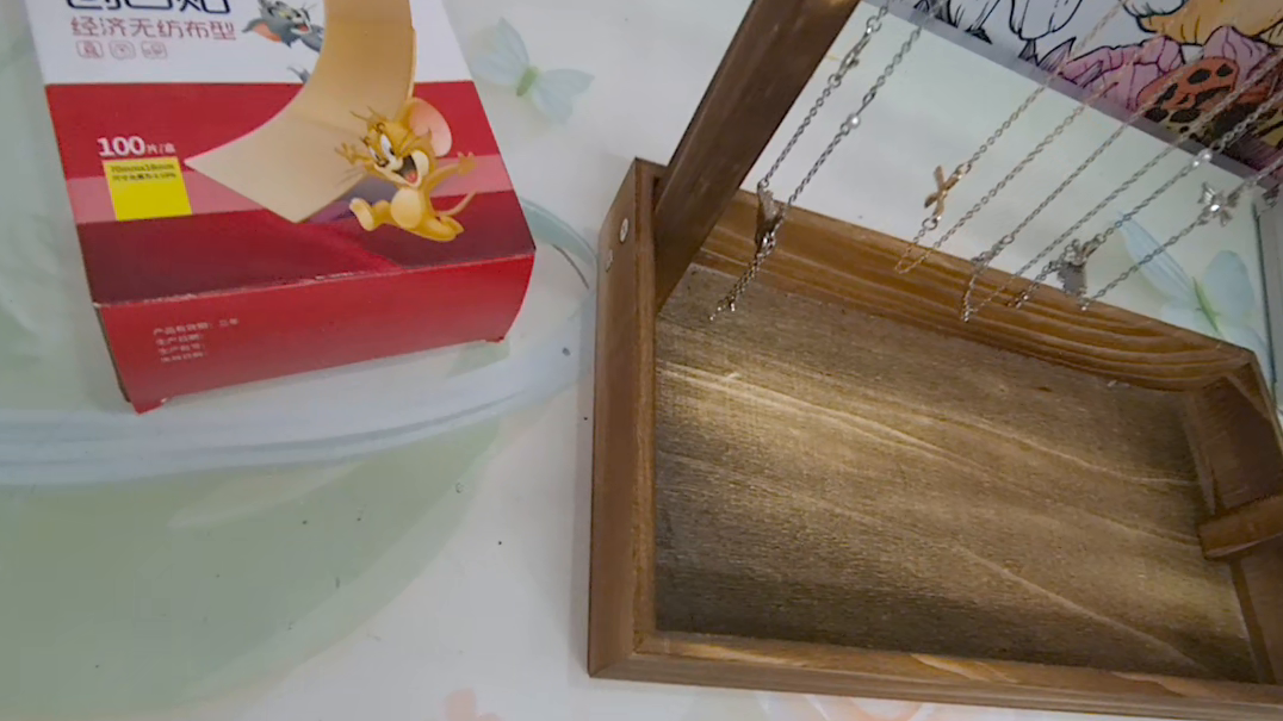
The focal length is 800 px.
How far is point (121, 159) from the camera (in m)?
0.184
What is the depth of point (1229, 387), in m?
0.368
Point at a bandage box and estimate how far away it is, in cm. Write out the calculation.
Position in the image: (254, 112)
Opposite edges: (55, 136), (456, 44)
Apparent size = √((456 − 55)² + (136 − 44)²) = 411 px
True size ≈ 10.3 cm
Depth = focal length × true size ÷ apparent size = 800 × 10.3 ÷ 411 = 20.0 cm
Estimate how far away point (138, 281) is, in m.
0.176
